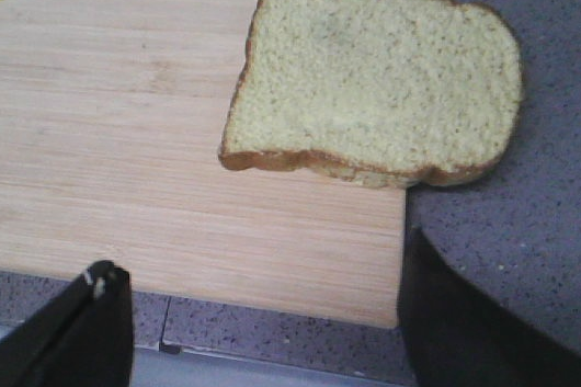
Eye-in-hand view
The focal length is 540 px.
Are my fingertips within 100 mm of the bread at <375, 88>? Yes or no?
no
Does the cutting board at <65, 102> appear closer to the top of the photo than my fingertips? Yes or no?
yes
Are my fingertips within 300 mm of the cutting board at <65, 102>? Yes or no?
yes
